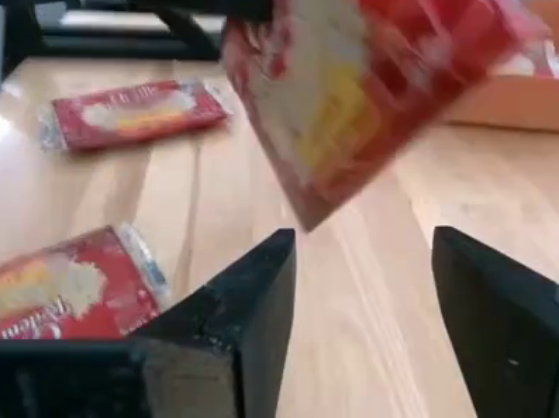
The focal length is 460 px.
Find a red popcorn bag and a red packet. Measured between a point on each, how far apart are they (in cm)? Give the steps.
Red popcorn bag: at (83, 290), depth: about 28.3 cm
Red packet: at (152, 110), depth: about 45.9 cm
Gap across the image: about 13.6 cm
Depth gap = 45.9 - 28.3 = 17.6 cm
Total distance = sqrt(gap across the image^2 + depth gap^2) = sqrt(13.6^2 + 17.6^2) = 22.2 cm
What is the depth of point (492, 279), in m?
0.077
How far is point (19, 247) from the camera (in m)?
0.322
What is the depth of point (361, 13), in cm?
12.9
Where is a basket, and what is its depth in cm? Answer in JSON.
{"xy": [547, 103], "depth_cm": 50.1}
